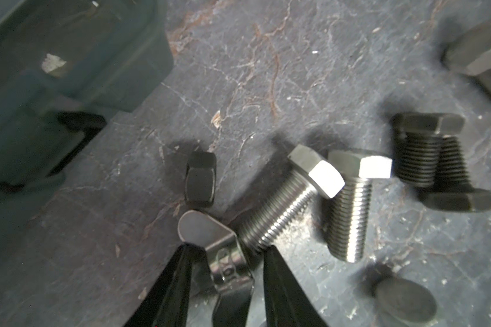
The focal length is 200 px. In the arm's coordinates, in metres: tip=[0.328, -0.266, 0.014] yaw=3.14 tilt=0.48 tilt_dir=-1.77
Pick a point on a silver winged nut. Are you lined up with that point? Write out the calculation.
Silver winged nut: pixel (229, 268)
Going straight down, the gripper lands at: (224, 259)
Gap right in the picture ≈ 0.001 m
Gap up in the picture ≈ 0.001 m
Picture right, in the arm's axes = (cos(yaw), sin(yaw)) = (cos(3.14), sin(3.14)) = (-1.000, 0.002)
Picture up, in the arm's axes = (-sin(yaw), cos(yaw)) = (-0.002, -1.000)
Move = gap right · picture right + gap up · picture up = 0.001 · (-1.000, 0.002) + 0.001 · (-0.002, -1.000) = (-0.001, -0.001) m
Goal = tip + move = (0.328, -0.266) + (-0.001, -0.001) = (0.327, -0.267) m
Distance to move = √((-0.001)² + (-0.001)²) = 0.001 m
Lined up (within 0.02 m)? 0.001 < 0.02, so yes
